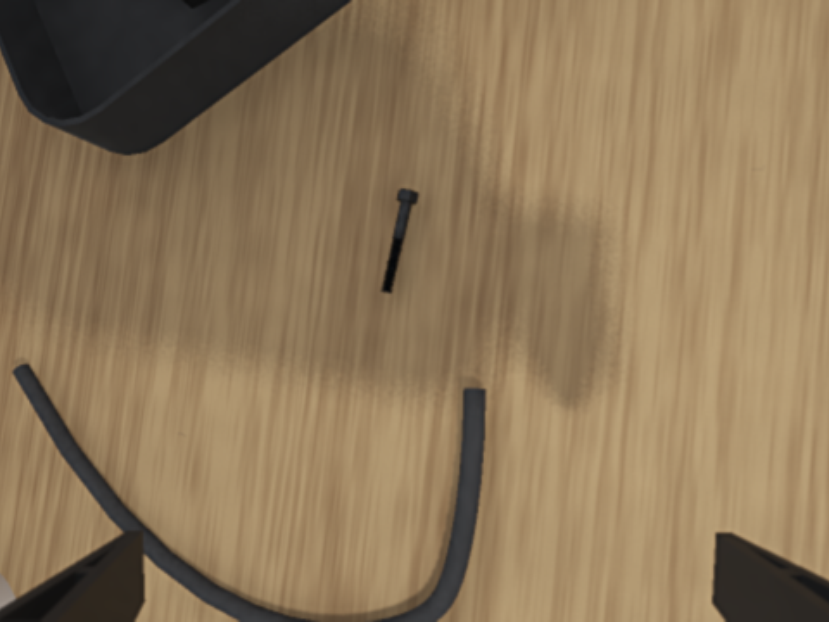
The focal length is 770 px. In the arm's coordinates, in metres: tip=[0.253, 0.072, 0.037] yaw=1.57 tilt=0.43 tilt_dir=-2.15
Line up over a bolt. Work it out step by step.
Bolt: pixel (398, 235)
Spot straight below the gripper: (517, 506)
Gap right in the image ≈ -0.035 m
Gap up in the image ≈ 0.082 m
Image right, in the arm's axes = (cos(yaw), sin(yaw)) = (cos(1.57), sin(1.57)) = (0.001, 1.000)
Image up, in the arm's axes = (-sin(yaw), cos(yaw)) = (-1.000, 0.001)
Move = gap right · image right + gap up · image up = -0.035 · (0.001, 1.000) + 0.082 · (-1.000, 0.001) = (-0.082, -0.035) m
Target = tip + move = (0.253, 0.072) + (-0.082, -0.035) = (0.171, 0.037) m
Distance to move = √((-0.082)² + (-0.035)²) = 0.089 m
Lined up to begin with (within 0.02 m)? 0.089 ≥ 0.02, so no
